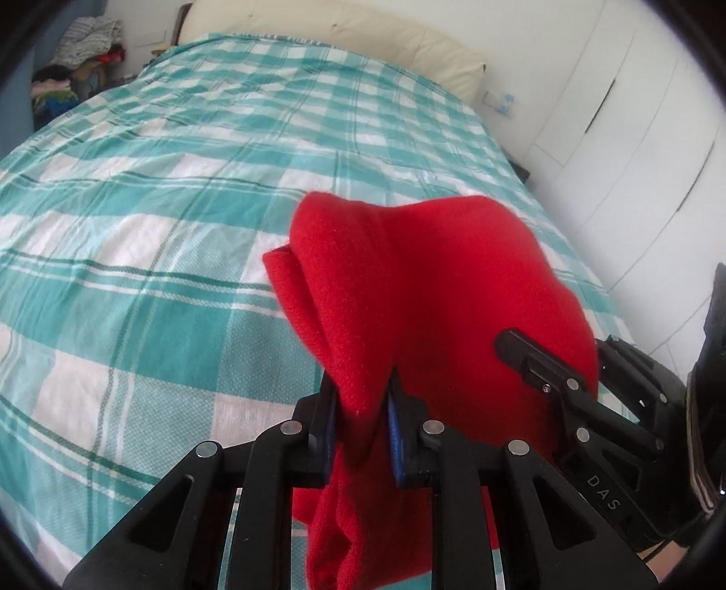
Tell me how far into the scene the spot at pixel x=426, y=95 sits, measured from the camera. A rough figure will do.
101 cm
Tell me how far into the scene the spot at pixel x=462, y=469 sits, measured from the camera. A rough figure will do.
6 cm
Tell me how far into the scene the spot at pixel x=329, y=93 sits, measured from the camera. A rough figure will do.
81 cm
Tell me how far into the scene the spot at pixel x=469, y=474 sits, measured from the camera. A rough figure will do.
6 cm
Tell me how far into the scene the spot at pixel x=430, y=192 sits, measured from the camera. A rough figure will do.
49 cm
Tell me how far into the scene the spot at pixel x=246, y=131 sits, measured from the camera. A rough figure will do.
46 cm
